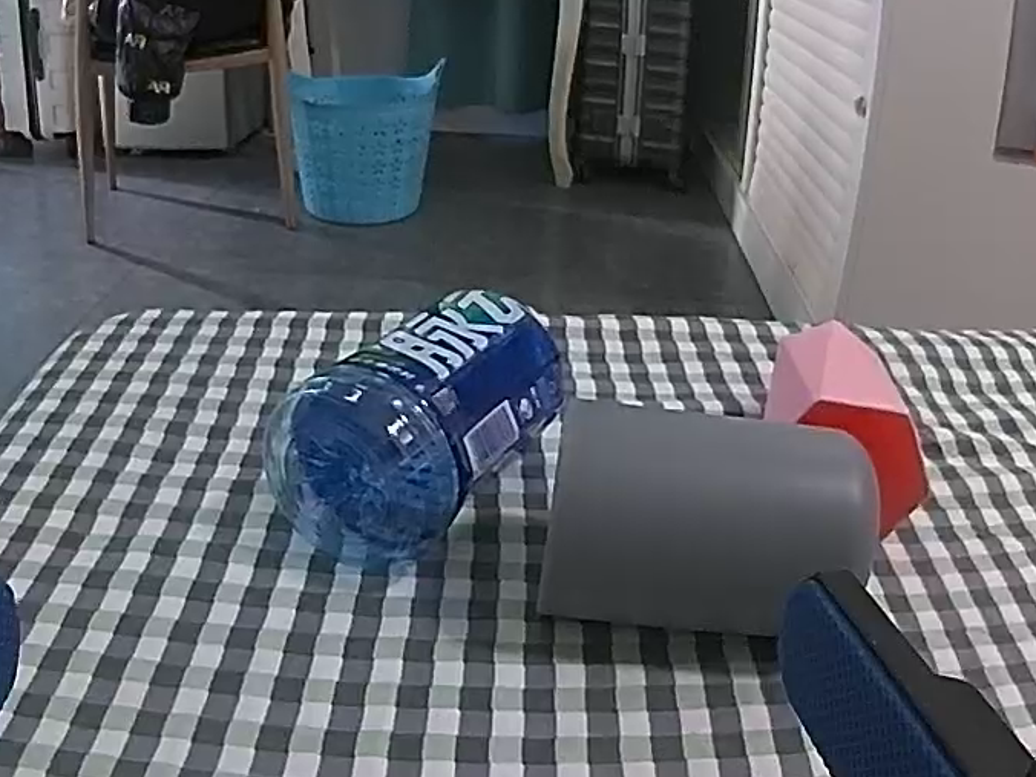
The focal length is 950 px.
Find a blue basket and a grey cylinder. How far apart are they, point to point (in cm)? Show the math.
Blue basket: at (357, 127), depth ≈ 203.8 cm
Grey cylinder: at (681, 521), depth ≈ 26.1 cm
Offset in the image plane ≈ 49.0 cm
Depth offset = 203.8 - 26.1 = 177.7 cm
Straight-line distance = sqrt(offset in the image plane^2 + depth offset^2) = sqrt(49.0^2 + 177.7^2) = 184.3 cm
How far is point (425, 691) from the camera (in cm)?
27.0
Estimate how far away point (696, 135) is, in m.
2.397
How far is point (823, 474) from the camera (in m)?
0.263
